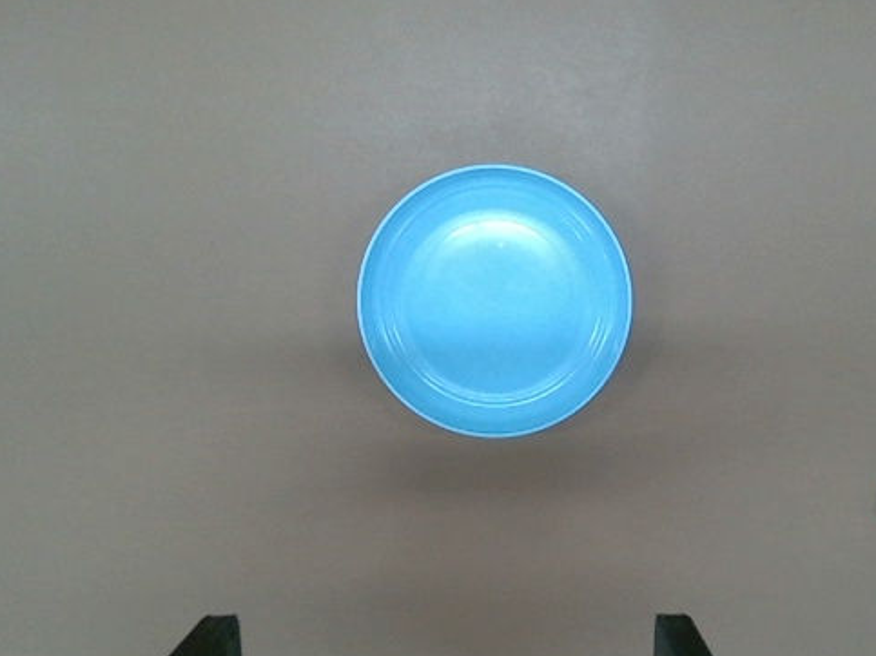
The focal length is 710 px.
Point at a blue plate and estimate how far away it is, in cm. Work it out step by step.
Position in the image: (494, 276)
Edge pixels: (358, 300), (630, 300)
Apparent size = 630 − 358 = 272 px
Real size ≈ 19.6 cm
Distance = focal length × real size ÷ apparent size = 710 × 19.6 ÷ 272 = 51.2 cm
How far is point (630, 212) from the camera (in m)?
0.51
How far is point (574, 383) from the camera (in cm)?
52.6
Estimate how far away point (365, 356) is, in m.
0.54
